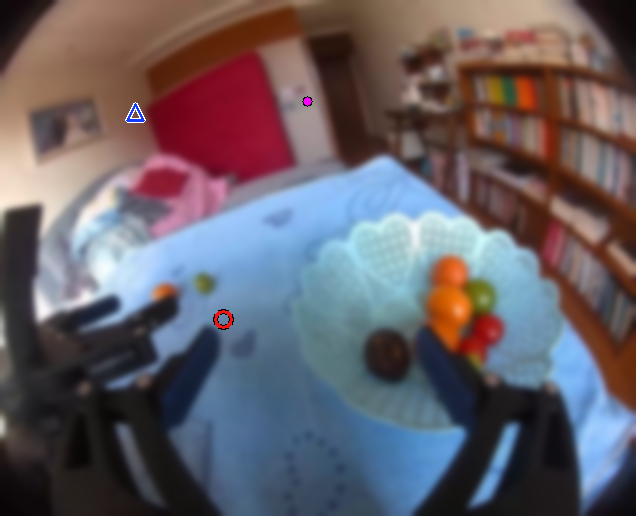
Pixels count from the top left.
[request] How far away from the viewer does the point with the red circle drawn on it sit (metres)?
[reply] 0.28
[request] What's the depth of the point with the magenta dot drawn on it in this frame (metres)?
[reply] 2.93
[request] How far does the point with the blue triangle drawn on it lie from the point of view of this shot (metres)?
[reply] 2.18
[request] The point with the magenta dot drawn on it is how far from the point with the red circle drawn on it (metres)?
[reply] 3.52
